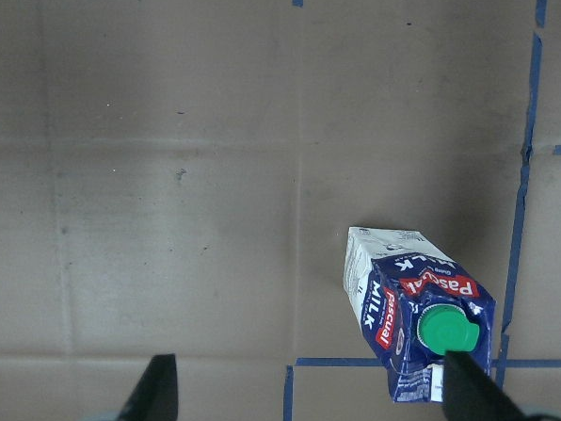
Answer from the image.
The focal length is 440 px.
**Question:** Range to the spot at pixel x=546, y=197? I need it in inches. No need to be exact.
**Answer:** 18 inches

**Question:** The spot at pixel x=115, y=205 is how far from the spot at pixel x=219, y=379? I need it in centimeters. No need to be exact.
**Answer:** 22 centimeters

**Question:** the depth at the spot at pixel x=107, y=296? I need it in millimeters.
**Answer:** 469 millimeters

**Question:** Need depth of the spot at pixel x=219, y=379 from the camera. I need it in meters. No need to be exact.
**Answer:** 0.49 meters

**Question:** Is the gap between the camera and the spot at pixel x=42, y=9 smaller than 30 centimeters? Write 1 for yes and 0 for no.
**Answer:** 0

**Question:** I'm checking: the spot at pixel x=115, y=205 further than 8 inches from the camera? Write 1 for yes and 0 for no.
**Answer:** 1

